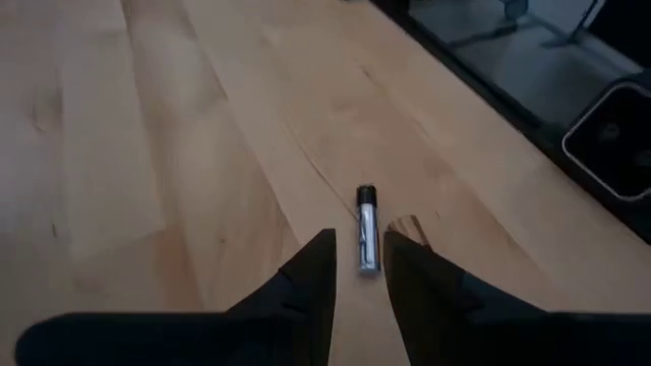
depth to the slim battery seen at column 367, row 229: 14.7 cm
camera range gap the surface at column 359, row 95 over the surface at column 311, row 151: 3.0 cm
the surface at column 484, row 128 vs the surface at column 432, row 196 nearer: the surface at column 432, row 196
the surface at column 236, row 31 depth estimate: 25.3 cm
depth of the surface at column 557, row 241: 15.3 cm
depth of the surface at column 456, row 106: 20.7 cm
